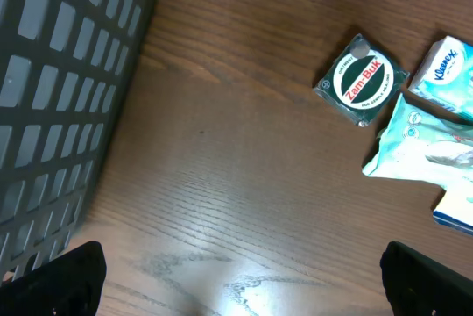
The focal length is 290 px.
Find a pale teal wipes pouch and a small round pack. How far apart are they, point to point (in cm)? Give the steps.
Pale teal wipes pouch: at (437, 152), depth ≈ 25.8 cm
Small round pack: at (363, 79), depth ≈ 26.6 cm
Gap across the image ≈ 9.4 cm
Depth gap = 26.6 - 25.8 = 0.8 cm
Distance = √(gap across the image² + depth gap²) = √(9.4² + 0.8²) = 9.4 cm
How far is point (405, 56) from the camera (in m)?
0.284
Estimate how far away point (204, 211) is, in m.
0.311
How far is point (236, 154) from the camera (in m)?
0.303
